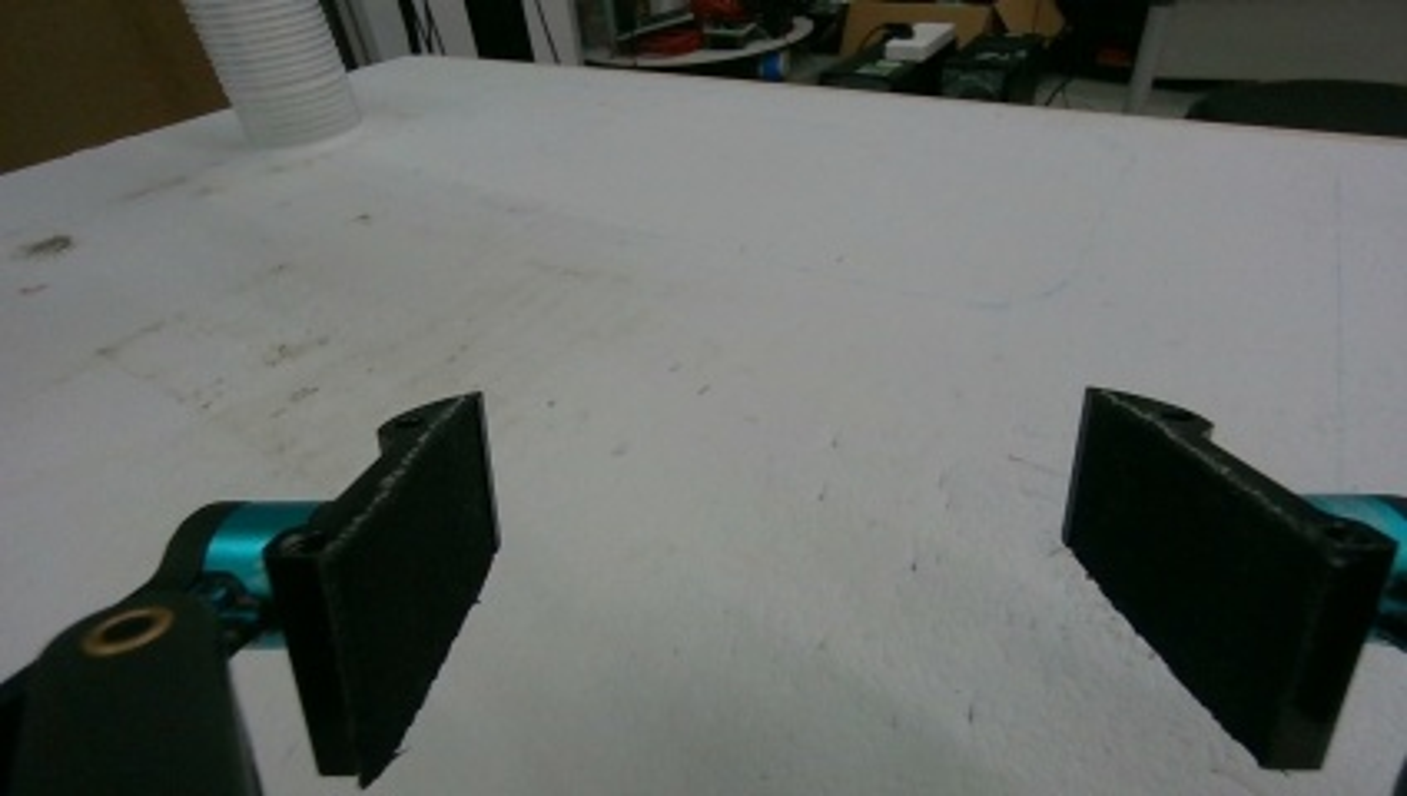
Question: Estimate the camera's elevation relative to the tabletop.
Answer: 0.127 m.

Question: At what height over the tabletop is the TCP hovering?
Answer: 0.050 m.

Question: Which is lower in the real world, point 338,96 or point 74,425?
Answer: Point 74,425.

